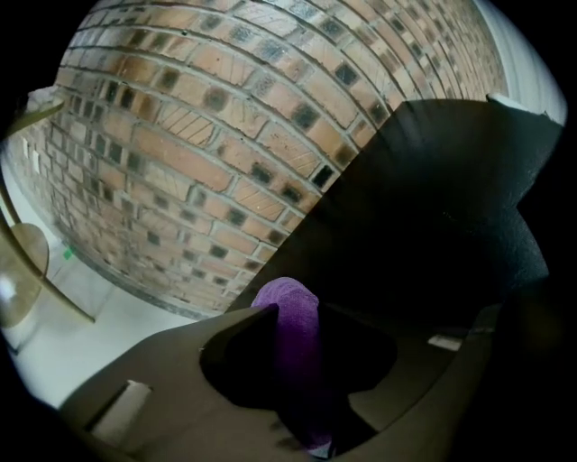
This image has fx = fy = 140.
Q: From this vantage point, how far off is the point at (349, 212) in centimeters?
A: 20.4
Q: From this vantage point, how far off is the brick wall at (224, 136) in centimeters?
A: 19.4
Q: From this vantage point, how far off is the point at (190, 167) in centimeters?
A: 20.9
Q: From this vantage point, how far off is the point at (261, 170) in centimeters?
A: 24.0
